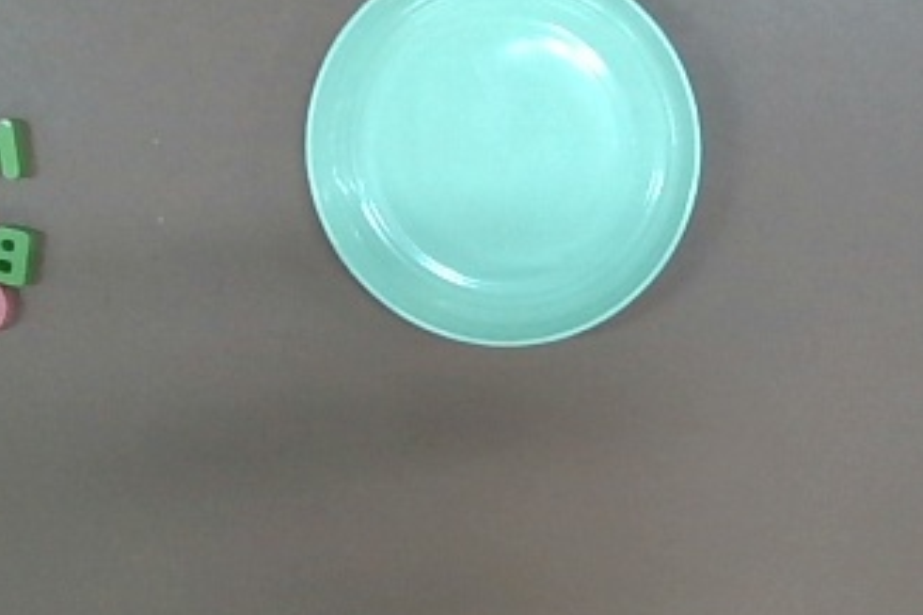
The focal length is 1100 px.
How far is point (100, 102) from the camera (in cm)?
57.2
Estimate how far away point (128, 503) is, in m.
0.617
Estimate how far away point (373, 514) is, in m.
0.614
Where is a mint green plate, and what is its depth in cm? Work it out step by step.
Pixel: (503, 148)
Opposite edges: (306, 148), (701, 148)
Apparent span = 701 − 306 = 395 px
Actual span ≈ 19.9 cm
Distance from the camera = focal length × actual span / apparent span = 1100 × 19.9 / 395 = 55.4 cm
